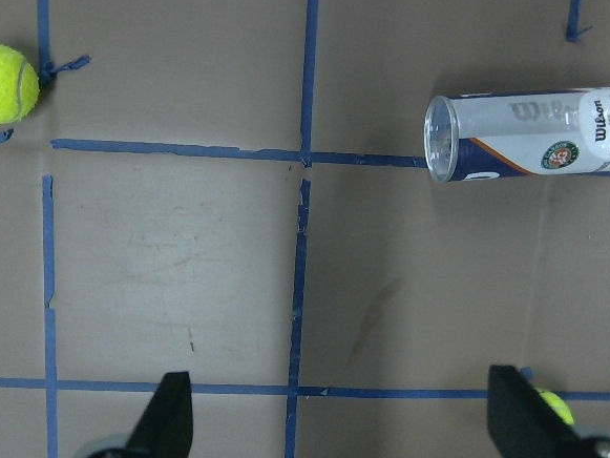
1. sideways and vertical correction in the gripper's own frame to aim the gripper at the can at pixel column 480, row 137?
Right: 5 in, then up: 4 in.
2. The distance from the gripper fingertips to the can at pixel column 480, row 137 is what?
11 in.
